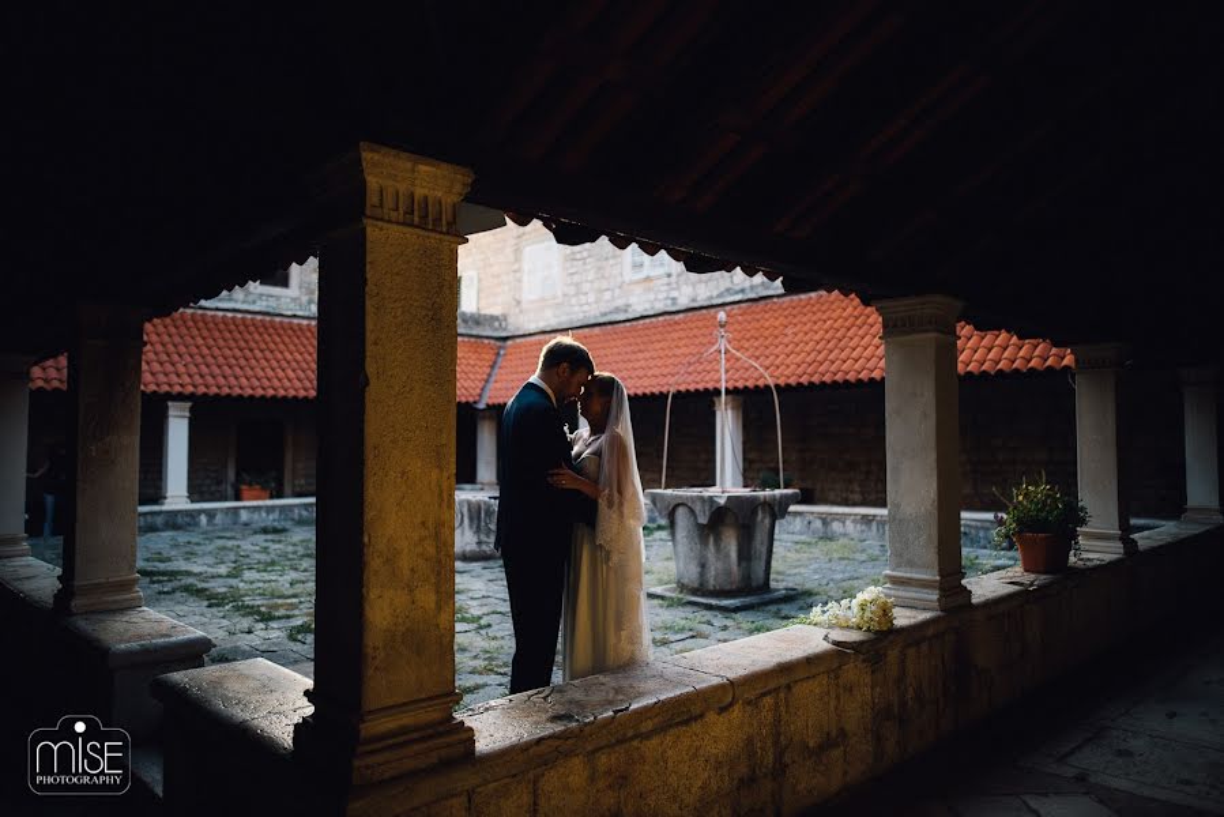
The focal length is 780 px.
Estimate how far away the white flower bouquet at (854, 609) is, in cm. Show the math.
Edges: (803, 620), (895, 619)
True size ≈ 43.2 cm
Apparent size = √((895 - 803)² + (620 - 619)²) = 92 px
Depth = focal length × true size / apparent size = 780 × 43.2 / 92 = 366.3 cm
